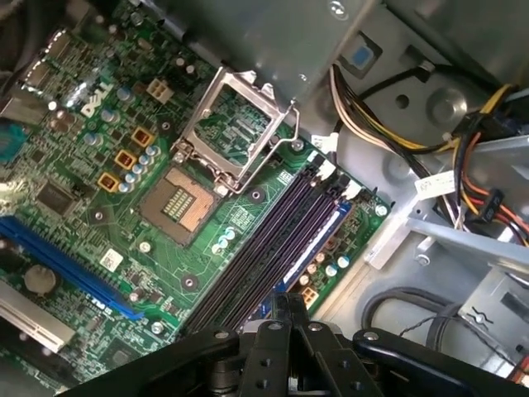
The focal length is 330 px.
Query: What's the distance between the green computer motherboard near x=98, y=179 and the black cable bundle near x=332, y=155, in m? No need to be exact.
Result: As the crow flies, the green computer motherboard near x=98, y=179 to the black cable bundle near x=332, y=155 is 0.15 m.
